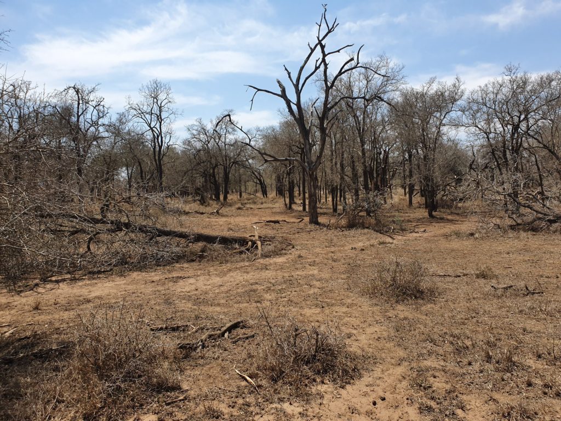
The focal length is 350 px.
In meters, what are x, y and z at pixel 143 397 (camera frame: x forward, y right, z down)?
(3.38, -1.30, 1.78)

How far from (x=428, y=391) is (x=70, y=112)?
82.8 feet

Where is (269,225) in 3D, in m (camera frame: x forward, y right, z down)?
(18.72, -0.59, 0.77)

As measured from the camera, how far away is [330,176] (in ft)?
77.4

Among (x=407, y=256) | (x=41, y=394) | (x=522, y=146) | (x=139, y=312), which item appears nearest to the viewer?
(x=41, y=394)

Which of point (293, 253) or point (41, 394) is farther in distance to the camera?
point (293, 253)

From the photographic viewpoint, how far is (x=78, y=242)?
5336mm

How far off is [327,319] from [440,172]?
17.7 metres

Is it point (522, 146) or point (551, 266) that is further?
point (522, 146)

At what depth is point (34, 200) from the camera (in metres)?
3.88

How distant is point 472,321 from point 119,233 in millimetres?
8327

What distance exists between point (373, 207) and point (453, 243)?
4.86 metres

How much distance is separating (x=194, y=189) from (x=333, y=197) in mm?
15363

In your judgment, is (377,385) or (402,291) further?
(402,291)

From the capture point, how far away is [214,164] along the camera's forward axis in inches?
1695

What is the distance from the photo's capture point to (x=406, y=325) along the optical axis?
489cm

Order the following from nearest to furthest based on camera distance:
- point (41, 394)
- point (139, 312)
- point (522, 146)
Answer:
1. point (41, 394)
2. point (139, 312)
3. point (522, 146)

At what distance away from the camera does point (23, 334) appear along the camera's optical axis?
16.4 feet

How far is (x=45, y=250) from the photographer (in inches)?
163

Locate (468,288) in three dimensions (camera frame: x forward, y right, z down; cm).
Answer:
(648, 343, 142)

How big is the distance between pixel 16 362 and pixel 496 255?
10384mm

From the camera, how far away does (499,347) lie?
4.00m

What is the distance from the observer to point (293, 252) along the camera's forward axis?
37.0 feet
